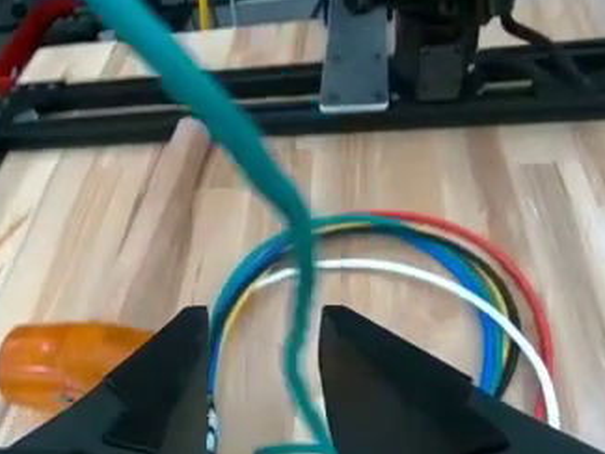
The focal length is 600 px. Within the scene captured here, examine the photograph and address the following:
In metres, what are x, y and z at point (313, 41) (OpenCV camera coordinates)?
(0.008, -0.173, 0.575)

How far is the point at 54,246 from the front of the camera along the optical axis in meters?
0.42

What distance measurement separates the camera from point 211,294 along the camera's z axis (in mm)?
377

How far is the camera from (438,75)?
441 mm

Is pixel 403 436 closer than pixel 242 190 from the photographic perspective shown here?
Yes

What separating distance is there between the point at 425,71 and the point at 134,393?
16.02 inches

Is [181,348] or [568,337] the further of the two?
[568,337]

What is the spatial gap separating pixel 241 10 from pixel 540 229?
2.28m

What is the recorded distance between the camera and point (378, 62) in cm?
49.5

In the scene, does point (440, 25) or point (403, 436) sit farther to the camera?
point (440, 25)

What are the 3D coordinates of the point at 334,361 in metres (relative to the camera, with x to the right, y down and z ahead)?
(0.004, 0.021, 0.094)

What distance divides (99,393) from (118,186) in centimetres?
41.0

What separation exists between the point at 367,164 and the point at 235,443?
0.23 m

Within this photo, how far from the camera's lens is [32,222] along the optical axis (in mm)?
438

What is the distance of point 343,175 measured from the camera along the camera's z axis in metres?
0.44

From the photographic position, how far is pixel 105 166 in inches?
18.79

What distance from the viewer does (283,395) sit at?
325 millimetres

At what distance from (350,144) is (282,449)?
245 mm

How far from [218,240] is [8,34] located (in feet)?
8.51

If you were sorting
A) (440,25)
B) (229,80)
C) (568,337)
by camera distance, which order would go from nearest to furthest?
(568,337) < (440,25) < (229,80)

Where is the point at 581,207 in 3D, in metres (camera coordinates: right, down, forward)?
(0.168, -0.012, 0.403)

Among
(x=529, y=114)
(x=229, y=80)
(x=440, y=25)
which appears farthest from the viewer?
(x=229, y=80)

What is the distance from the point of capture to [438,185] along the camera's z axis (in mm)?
427
